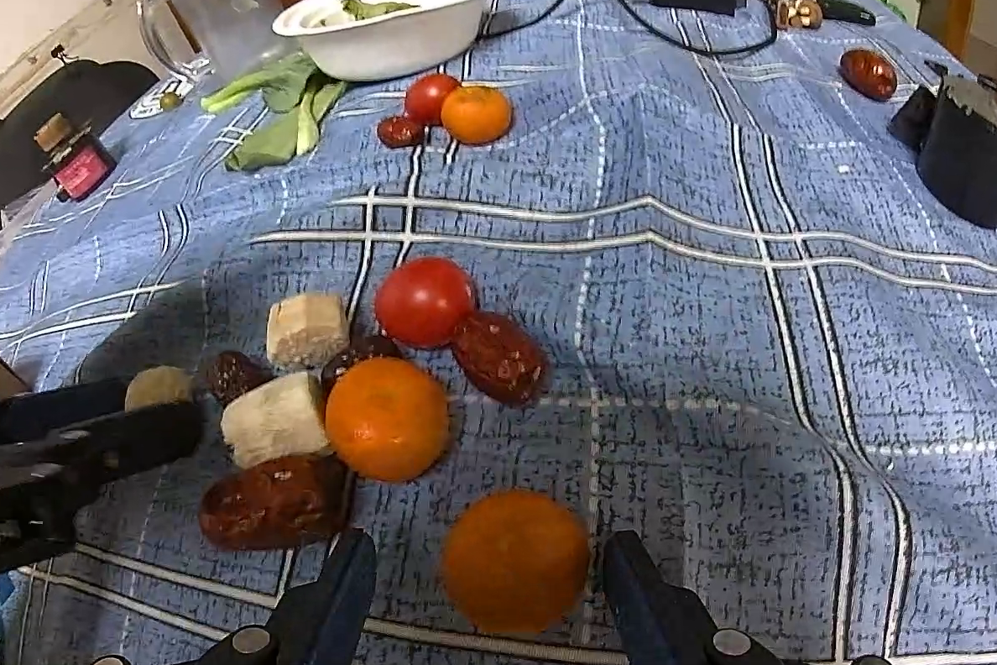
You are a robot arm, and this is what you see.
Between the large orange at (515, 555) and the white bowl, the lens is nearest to the large orange.
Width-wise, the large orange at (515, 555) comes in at 3.3 cm.
